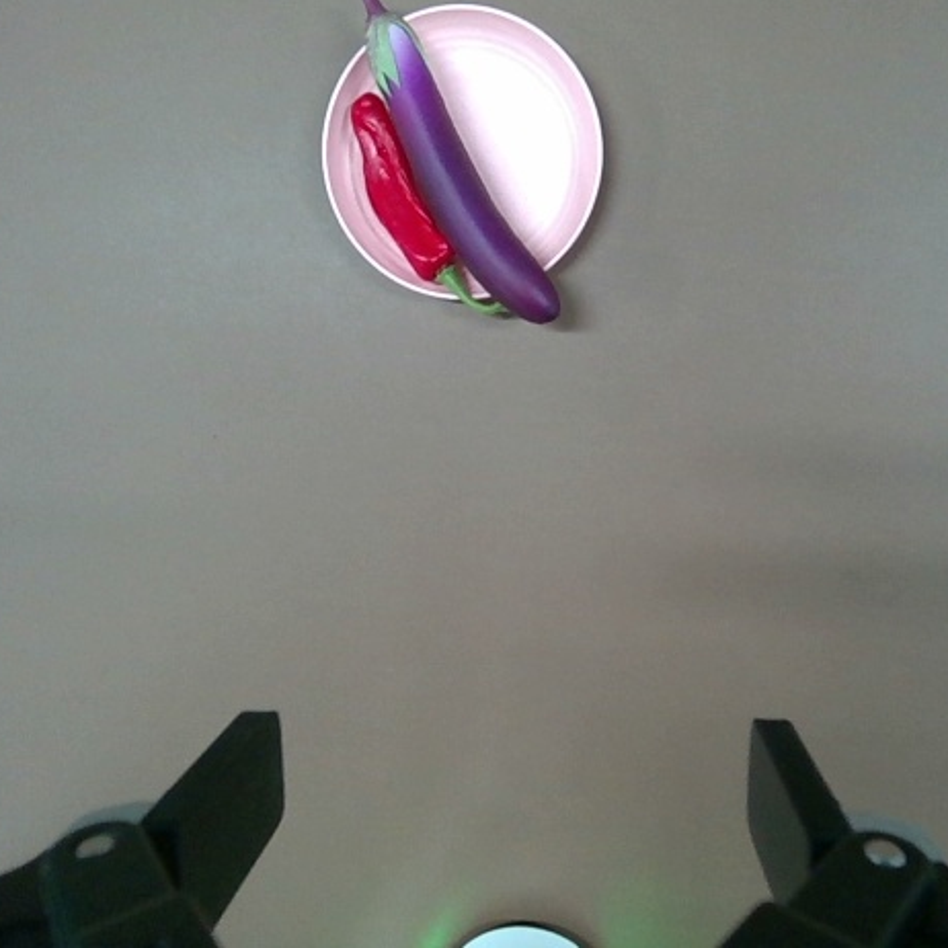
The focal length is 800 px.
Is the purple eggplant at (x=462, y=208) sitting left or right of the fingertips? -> Left.
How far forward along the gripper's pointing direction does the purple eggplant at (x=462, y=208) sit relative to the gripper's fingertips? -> 15.0 in or so.
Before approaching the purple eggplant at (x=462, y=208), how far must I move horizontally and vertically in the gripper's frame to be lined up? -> Move the gripper 2.3 in to the left and 7.9 in up.
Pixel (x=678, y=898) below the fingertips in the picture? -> Yes.
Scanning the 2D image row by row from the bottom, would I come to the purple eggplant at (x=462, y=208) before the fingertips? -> No.
